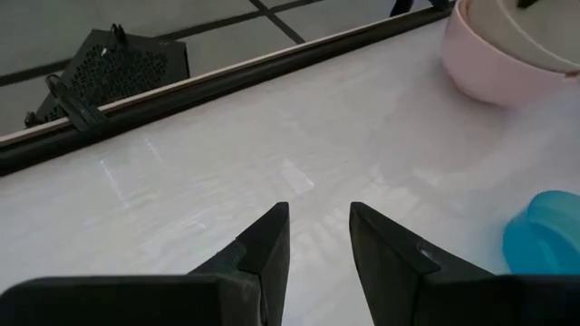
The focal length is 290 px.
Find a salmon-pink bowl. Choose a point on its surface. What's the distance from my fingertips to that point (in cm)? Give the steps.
Where the fingertips would meet: at (319, 217), depth ~ 11.0 cm
Salmon-pink bowl: at (496, 78), depth ~ 37.7 cm
Forward = object depth - fingertip depth = 37.7 - 11.0 = 26.7 cm
Right of the fingertips ~ 25.4 cm
Down from the fingertips ~ -13.3 cm
Distance = sqrt(forward**2 + right**2 + down**2) = sqrt(26.7**2 + 25.4**2 + (-13.3)**2) = 39.2 cm
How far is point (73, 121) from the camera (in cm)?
25.8
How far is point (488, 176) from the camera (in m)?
0.37
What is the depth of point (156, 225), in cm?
26.0
